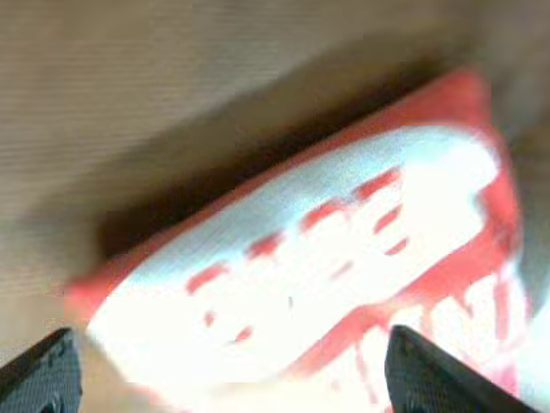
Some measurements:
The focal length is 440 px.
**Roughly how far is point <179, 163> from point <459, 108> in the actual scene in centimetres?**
10.0 centimetres.

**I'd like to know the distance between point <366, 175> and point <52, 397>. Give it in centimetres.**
11.3 centimetres.

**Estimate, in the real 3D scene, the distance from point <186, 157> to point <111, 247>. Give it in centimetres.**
4.2 centimetres.

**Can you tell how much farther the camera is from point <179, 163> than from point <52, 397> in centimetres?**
6.3 centimetres.

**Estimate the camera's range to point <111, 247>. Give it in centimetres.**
14.7 centimetres.

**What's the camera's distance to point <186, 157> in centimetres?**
14.2 centimetres.

